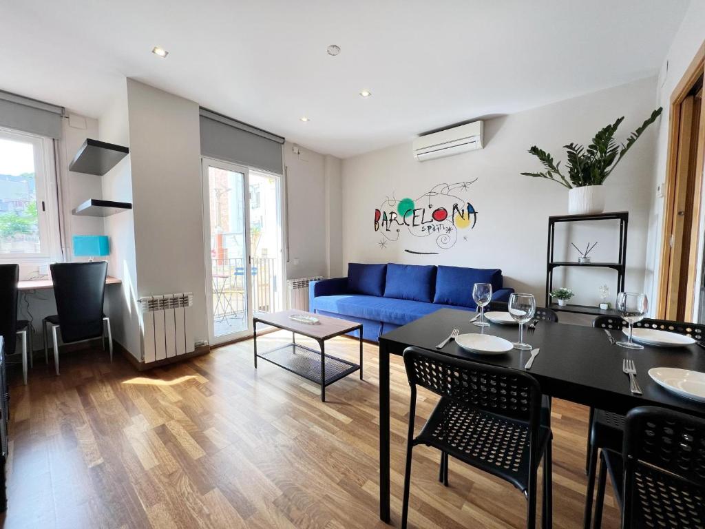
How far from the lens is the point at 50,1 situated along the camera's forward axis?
1.73m

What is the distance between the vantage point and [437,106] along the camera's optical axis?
9.91 ft

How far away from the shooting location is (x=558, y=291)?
9.23 feet

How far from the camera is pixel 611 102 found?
2.69m

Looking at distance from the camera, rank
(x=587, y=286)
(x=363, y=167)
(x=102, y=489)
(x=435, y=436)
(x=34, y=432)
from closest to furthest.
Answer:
1. (x=435, y=436)
2. (x=102, y=489)
3. (x=34, y=432)
4. (x=587, y=286)
5. (x=363, y=167)

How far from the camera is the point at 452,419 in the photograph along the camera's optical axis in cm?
124

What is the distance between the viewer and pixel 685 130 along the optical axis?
196 centimetres

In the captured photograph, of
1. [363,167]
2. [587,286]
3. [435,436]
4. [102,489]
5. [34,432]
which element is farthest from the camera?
[363,167]

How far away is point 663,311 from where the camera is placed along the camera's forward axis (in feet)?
6.82

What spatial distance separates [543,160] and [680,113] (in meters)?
0.85

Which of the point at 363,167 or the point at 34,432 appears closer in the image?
the point at 34,432

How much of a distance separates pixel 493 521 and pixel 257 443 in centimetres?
129

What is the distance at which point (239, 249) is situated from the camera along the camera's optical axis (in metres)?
3.57

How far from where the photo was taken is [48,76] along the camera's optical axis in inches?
98.3

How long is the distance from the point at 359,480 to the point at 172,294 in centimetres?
246

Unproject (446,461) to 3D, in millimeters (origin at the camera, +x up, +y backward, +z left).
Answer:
(-954, -1416, -456)

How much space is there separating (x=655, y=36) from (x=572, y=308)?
2.10 meters

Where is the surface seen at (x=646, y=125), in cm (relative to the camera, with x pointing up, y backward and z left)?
(109, -230, -232)

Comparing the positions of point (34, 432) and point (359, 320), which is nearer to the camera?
point (34, 432)

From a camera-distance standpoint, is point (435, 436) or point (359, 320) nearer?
point (435, 436)

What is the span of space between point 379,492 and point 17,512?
1.62 m

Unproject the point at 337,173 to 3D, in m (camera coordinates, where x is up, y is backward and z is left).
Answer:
(1.48, -4.78, 0.25)

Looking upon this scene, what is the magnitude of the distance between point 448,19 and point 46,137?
12.8 feet
